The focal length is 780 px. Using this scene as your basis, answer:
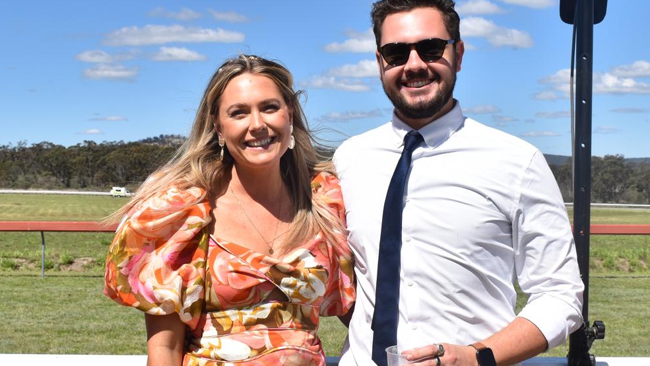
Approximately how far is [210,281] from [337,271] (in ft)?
1.27

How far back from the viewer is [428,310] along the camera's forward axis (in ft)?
6.98

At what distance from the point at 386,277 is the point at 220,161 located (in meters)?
0.64

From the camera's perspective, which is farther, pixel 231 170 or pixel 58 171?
pixel 58 171

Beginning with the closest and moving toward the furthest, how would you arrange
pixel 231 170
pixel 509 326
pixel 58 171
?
pixel 509 326
pixel 231 170
pixel 58 171

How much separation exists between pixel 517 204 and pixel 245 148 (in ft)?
2.58

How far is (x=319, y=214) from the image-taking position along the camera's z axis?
2.35m

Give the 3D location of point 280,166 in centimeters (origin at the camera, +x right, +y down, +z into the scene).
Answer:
(-15, -5, 253)

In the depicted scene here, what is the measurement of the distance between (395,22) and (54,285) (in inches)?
416

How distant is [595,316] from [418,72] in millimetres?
8247

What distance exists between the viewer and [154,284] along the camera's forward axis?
207 cm

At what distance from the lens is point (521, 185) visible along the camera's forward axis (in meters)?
2.12

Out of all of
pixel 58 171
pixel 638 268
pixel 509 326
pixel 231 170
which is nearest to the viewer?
pixel 509 326

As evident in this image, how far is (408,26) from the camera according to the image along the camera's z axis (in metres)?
2.26

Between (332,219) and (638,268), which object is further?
(638,268)

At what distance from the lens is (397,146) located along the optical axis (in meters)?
2.31

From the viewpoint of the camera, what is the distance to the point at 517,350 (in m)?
2.00

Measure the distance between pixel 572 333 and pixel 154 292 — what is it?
123 cm

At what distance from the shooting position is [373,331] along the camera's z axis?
7.17 ft

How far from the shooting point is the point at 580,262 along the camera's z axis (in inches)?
89.2

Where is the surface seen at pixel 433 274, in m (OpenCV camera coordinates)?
(0.30, 0.25, 2.13)

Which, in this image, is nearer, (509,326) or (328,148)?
(509,326)

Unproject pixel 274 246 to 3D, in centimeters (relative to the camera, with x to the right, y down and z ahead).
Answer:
(-15, 19, 227)
